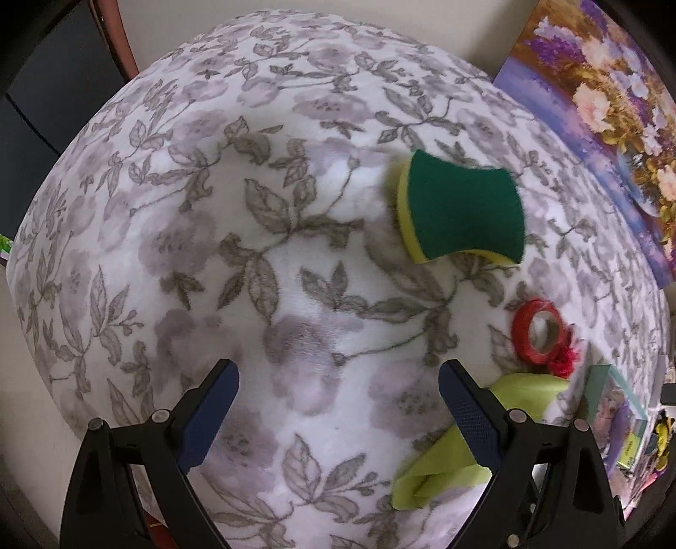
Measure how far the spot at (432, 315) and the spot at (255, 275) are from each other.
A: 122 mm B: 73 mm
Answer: A
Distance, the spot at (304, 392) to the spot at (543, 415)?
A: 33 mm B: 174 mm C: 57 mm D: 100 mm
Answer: B
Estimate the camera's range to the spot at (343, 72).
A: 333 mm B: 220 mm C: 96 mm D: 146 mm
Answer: B
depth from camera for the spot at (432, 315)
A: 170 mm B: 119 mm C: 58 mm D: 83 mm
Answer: A
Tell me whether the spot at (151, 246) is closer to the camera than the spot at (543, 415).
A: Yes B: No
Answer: B
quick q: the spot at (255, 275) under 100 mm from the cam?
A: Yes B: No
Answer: B
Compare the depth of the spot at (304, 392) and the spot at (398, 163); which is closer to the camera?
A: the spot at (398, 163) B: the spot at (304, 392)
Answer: B
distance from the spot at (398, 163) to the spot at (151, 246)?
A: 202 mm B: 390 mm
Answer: A
